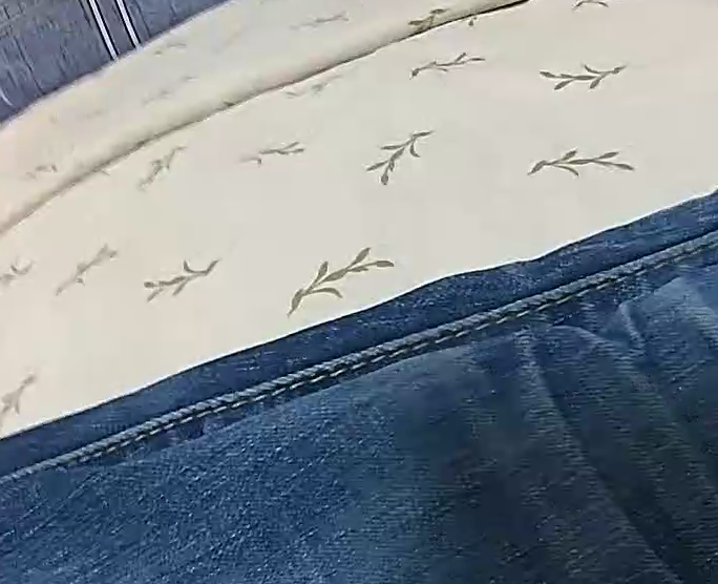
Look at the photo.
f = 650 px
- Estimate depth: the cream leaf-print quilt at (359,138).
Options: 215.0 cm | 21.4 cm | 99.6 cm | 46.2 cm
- 21.4 cm
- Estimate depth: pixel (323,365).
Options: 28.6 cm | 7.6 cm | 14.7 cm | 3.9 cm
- 14.7 cm
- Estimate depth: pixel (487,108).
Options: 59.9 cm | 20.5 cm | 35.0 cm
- 20.5 cm
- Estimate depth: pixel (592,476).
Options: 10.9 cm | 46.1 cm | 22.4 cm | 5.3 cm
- 10.9 cm
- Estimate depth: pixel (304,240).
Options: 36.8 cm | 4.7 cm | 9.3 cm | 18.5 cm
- 18.5 cm
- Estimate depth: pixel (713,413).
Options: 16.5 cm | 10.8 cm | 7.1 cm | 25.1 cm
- 10.8 cm
